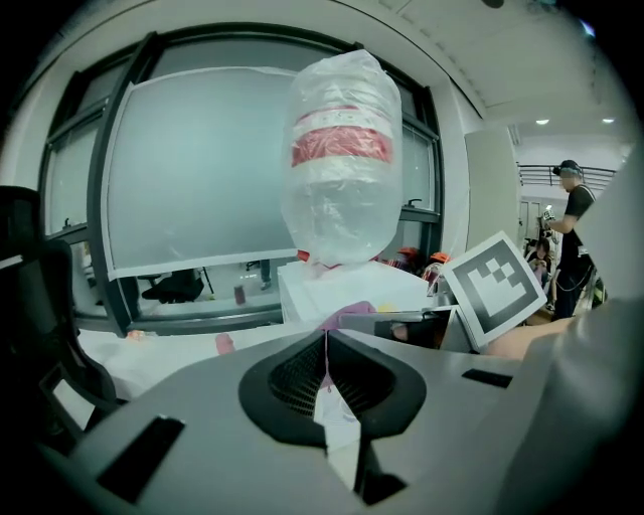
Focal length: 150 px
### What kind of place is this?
It is an indoor room with large dark-framed windows and white walls.

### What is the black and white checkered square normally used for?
Visual tracking or calibration

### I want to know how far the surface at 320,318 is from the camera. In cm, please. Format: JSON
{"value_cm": 20.3}

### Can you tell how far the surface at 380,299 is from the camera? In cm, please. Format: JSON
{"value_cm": 24.0}

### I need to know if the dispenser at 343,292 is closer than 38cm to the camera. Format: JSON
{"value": true}

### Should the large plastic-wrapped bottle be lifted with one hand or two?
Two

